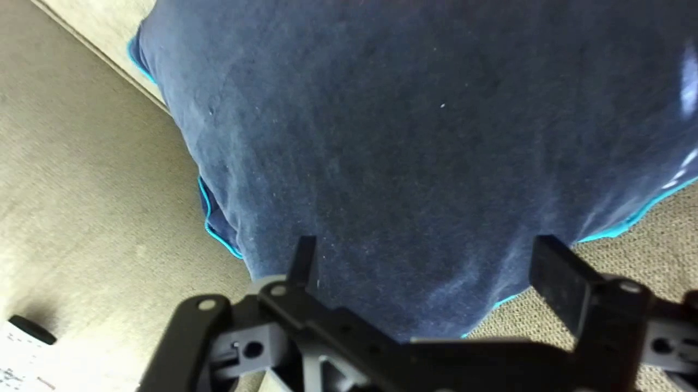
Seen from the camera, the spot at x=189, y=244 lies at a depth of 52 cm.
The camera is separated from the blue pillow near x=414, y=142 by 19 cm.
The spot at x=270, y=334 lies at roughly 11 cm from the camera.
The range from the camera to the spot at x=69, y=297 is 45 cm.
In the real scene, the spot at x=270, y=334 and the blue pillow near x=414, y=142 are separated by 11 cm, point to point.
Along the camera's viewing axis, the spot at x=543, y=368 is 9 cm out.
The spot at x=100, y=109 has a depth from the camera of 50 cm.
